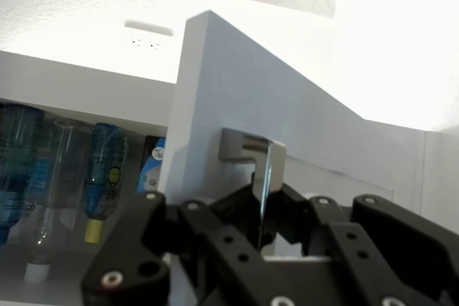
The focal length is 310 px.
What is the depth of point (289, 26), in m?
0.777
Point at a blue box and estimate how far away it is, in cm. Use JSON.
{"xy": [151, 170], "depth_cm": 37.3}
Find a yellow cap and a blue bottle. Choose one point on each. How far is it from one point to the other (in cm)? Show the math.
Yellow cap: at (94, 230), depth ≈ 49.8 cm
Blue bottle: at (9, 170), depth ≈ 39.2 cm
Offset across the image ≈ 12.3 cm
Depth offset = 49.8 - 39.2 = 10.6 cm
Distance = sqrt(offset across the image^2 + depth offset^2) = sqrt(12.3^2 + 10.6^2) = 16.2 cm
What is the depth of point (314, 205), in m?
0.120
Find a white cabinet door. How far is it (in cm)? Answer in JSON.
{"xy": [234, 93], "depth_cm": 17.5}
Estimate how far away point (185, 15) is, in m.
0.744
